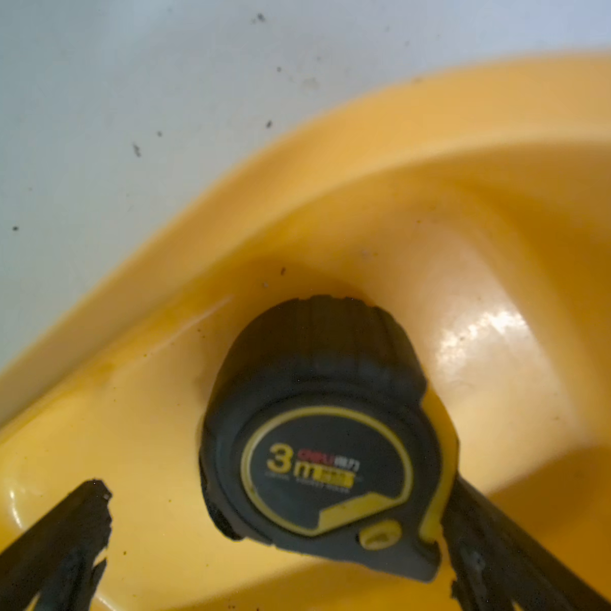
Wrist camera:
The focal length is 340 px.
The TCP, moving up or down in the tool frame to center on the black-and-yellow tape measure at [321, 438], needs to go 1.0 inches up.
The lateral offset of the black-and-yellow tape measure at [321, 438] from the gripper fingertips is 0.4 inches right.
